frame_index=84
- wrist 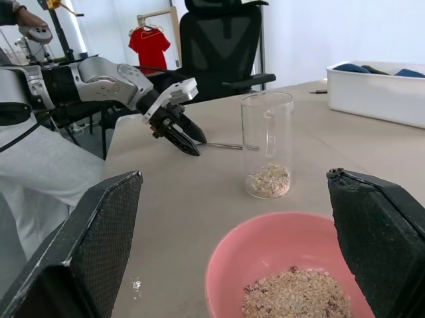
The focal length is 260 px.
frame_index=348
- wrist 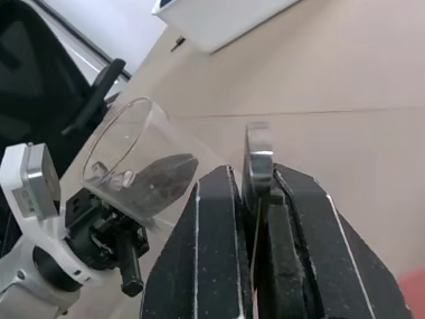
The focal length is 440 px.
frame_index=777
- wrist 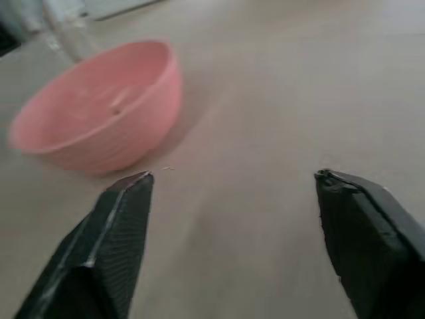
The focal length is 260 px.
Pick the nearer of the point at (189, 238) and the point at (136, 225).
the point at (136, 225)
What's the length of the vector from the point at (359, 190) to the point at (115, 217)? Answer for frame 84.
71 millimeters
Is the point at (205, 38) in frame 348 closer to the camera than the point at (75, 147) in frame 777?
no
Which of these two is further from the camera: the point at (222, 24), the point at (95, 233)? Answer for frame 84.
the point at (222, 24)
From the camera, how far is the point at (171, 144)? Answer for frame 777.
205 millimeters
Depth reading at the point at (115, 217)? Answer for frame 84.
73 millimeters
